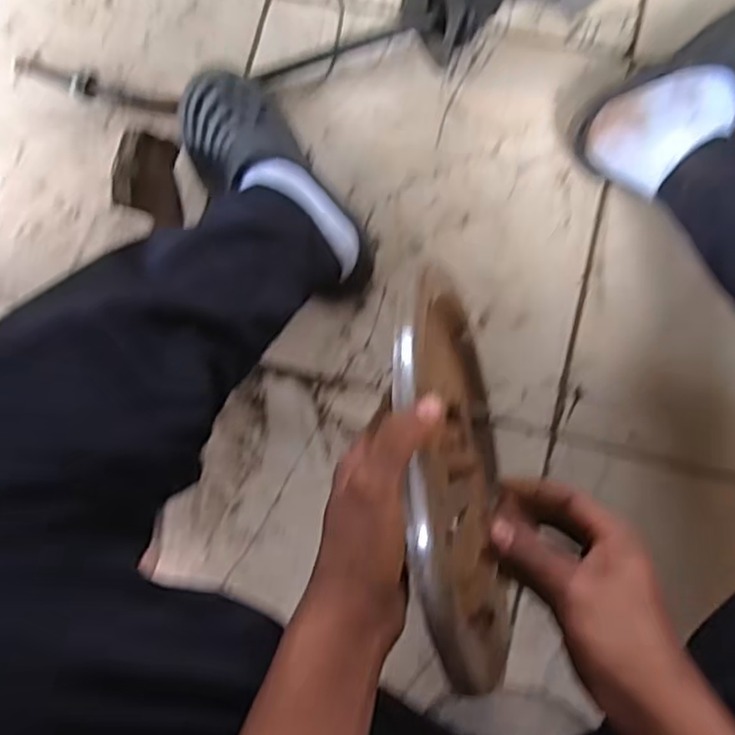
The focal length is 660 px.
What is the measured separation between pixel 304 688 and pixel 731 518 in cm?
46.9

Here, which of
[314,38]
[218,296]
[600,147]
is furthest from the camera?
[314,38]

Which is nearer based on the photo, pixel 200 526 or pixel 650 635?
pixel 650 635

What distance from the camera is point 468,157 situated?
667mm

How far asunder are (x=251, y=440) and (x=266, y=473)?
0.037 metres

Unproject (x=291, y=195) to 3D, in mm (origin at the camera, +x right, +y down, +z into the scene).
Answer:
(-68, -156, 596)

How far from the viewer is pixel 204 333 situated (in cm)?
46.2

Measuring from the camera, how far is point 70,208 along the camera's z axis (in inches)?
28.96

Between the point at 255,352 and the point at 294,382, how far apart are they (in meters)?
0.168

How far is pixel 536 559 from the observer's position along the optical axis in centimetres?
40.3

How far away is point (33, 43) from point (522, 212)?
564 mm

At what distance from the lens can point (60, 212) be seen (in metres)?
0.736

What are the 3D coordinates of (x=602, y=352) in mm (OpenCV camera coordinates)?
(234, -15, 642)

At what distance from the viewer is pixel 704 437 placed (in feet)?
2.039

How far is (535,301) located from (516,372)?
7.5 centimetres

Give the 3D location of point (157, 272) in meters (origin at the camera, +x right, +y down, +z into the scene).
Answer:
(-0.150, -0.070, 0.490)

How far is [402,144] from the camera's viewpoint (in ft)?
2.216

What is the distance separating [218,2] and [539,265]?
1.486 ft

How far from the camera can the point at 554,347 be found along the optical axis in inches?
25.58

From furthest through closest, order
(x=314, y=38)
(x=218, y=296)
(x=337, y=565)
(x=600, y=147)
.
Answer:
(x=314, y=38), (x=600, y=147), (x=218, y=296), (x=337, y=565)

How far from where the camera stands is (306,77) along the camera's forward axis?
691 millimetres

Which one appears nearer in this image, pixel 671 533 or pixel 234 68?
pixel 671 533

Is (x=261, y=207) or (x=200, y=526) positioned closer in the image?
(x=261, y=207)
